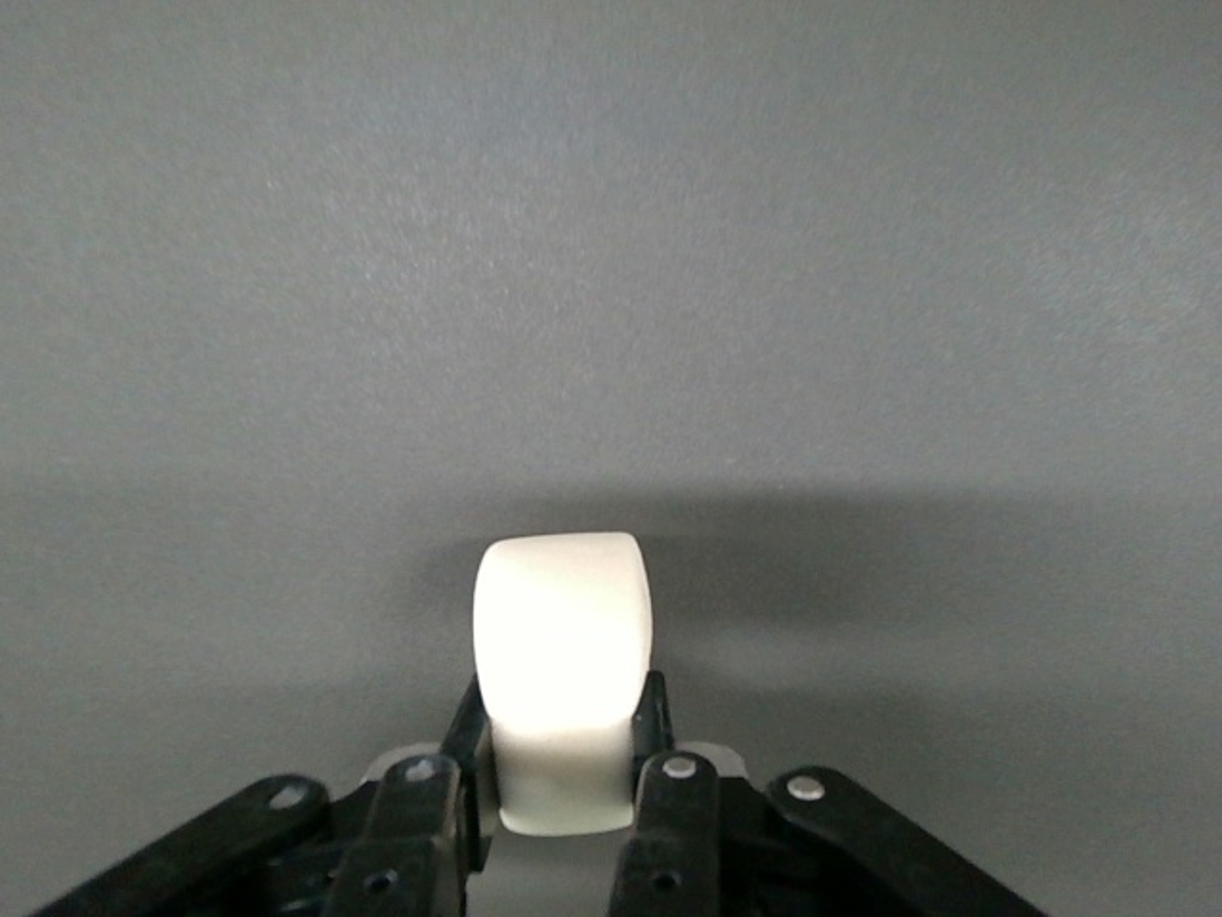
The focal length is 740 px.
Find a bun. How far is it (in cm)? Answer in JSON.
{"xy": [558, 669], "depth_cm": 13.9}
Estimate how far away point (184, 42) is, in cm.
16.7
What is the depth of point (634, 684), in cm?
14.2
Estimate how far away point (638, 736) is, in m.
0.13
